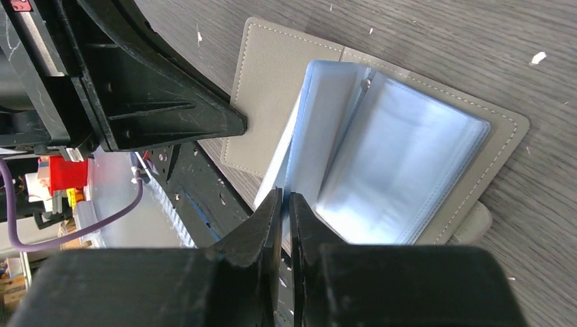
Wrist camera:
**Question:** Tell me how far into the scene the spot at (138, 252) sits, measured from the camera. Measure in millimeters. A rough figure will do. Spell it out.
**Answer:** Thirty-four millimetres.

**Question:** distance from camera to the spot at (389, 202), in millimeters? A rough figure will do. Spell it out.
**Answer:** One hundred fifty-eight millimetres.

**Question:** Please tell me the depth of the spot at (340, 142) as seen from the camera. Measure in millimeters. A rough figure will do. Spell it out.
**Answer:** One hundred seventy-four millimetres.

**Question:** How far back from the lens is the spot at (111, 162), in millimeters? A rough figure will do. Spell it out.
**Answer:** Five hundred sixty-two millimetres.

**Question:** How far away does the spot at (539, 279) sit from the point where this was shot, in millimeters? A rough figure will do. Spell it out.
**Answer:** One hundred twenty-seven millimetres.

**Question:** Would you say the spot at (458, 206) is behind the spot at (362, 257), depth-wise, from the camera's view? Write 1 for yes and 0 for no.
**Answer:** 1

